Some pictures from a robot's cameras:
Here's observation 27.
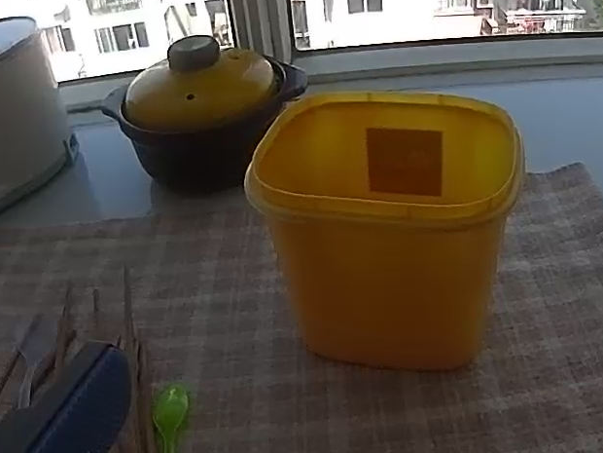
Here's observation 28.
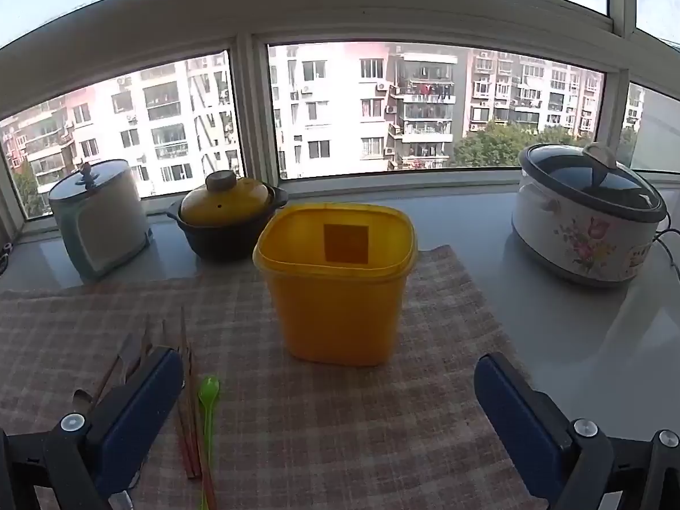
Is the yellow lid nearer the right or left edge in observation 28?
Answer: left
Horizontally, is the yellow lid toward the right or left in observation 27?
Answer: left
